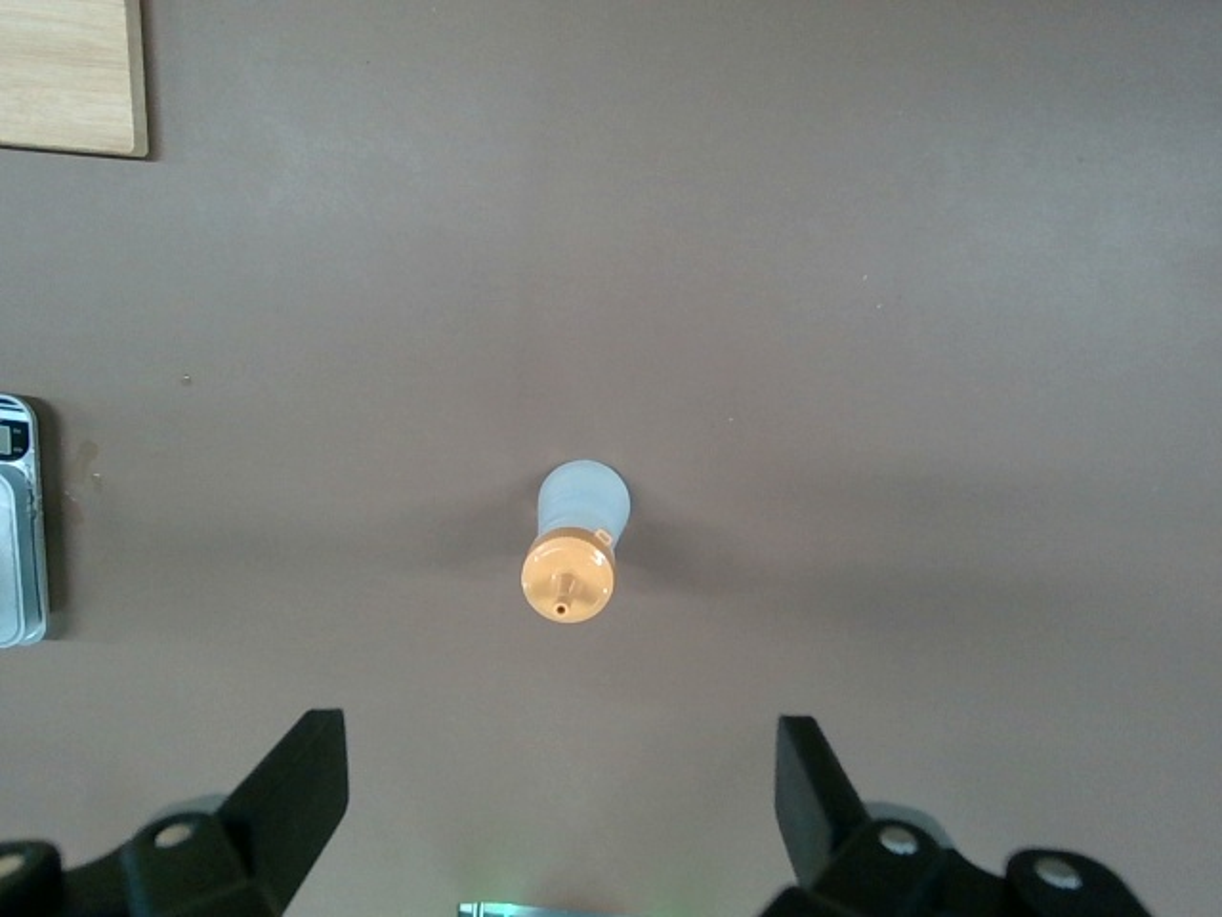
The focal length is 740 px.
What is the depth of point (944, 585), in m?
0.586
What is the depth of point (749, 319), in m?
0.541
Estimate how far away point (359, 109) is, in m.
0.512
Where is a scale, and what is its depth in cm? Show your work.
Location: (23, 543)
Edges: (23, 402), (23, 642)
Size in pixels = 642 - 402 = 240 px
Real size ≈ 19.0 cm
Depth = focal length · real size / size in pixels = 740 · 19.0 / 240 = 58.6 cm
